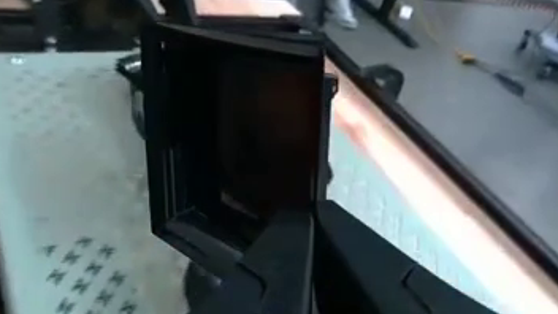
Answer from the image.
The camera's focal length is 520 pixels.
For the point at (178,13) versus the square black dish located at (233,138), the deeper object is the point at (178,13).
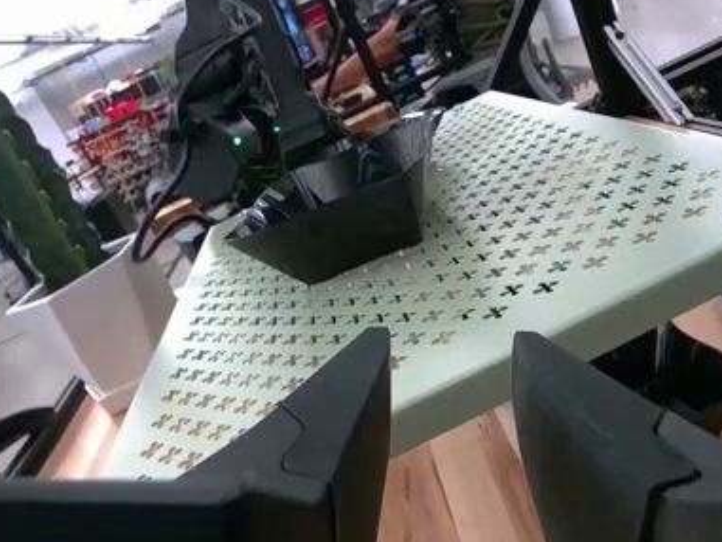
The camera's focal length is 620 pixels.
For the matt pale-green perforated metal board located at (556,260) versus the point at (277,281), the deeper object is the point at (277,281).
